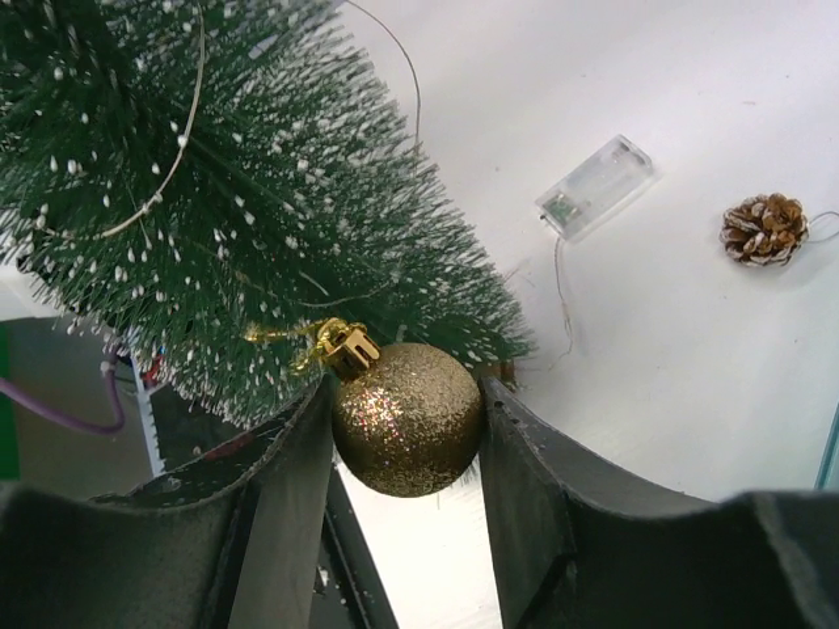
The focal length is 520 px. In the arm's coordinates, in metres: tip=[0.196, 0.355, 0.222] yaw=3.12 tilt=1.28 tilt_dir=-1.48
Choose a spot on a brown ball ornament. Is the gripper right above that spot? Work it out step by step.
Brown ball ornament: at (409, 413)
Where the gripper would land: (406, 388)
Error right in the picture ≈ 0.008 m
Error up in the picture ≈ -0.011 m
Picture right, in the arm's axes = (cos(yaw), sin(yaw)) = (cos(3.12), sin(3.12)) = (-1.000, 0.022)
Picture up, in the arm's axes = (-sin(yaw), cos(yaw)) = (-0.022, -1.000)
Move = error right · picture right + error up · picture up = 0.008 · (-1.000, 0.022) + (-0.011) · (-0.022, -1.000) = (-0.008, 0.011) m
Target = tip + move = (0.196, 0.355) + (-0.008, 0.011) = (0.188, 0.366) m
Distance to move = √((-0.008)² + 0.011²) = 0.014 m
Lined up (within 0.02 m)? 0.014 < 0.02, so yes
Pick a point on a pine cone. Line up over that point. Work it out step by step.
Pine cone: at (764, 229)
Where the gripper would land: (406, 388)
Error right in the picture ≈ 0.156 m
Error up in the picture ≈ 0.122 m
Picture right, in the arm's axes = (cos(yaw), sin(yaw)) = (cos(3.12), sin(3.12)) = (-1.000, 0.022)
Picture up, in the arm's axes = (-sin(yaw), cos(yaw)) = (-0.022, -1.000)
Move = error right · picture right + error up · picture up = 0.156 · (-1.000, 0.022) + 0.122 · (-0.022, -1.000) = (-0.159, -0.119) m
Target = tip + move = (0.196, 0.355) + (-0.159, -0.119) = (0.037, 0.236) m
Distance to move = √((-0.159)² + (-0.119)²) = 0.199 m
Lined up before the move (within 0.02 m)? 0.199 ≥ 0.02, so no
